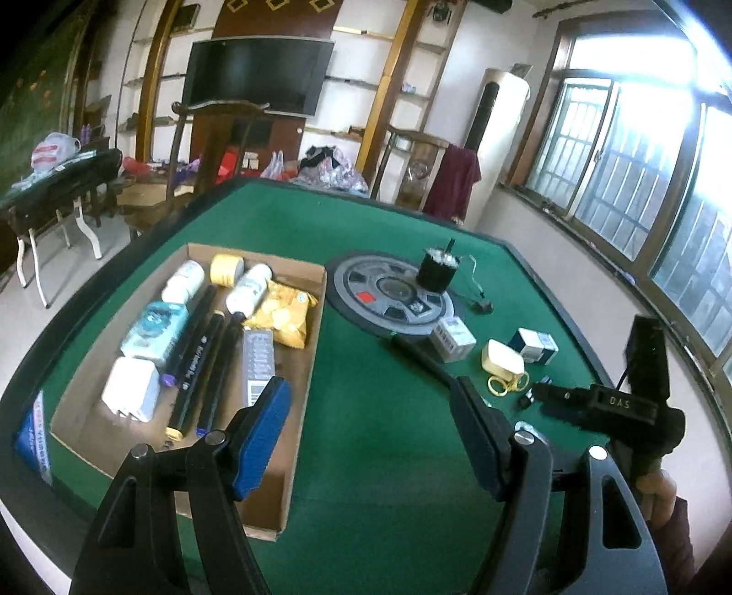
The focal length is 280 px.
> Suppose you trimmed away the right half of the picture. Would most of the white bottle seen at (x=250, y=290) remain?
yes
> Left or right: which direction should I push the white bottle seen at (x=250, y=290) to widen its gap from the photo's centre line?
left
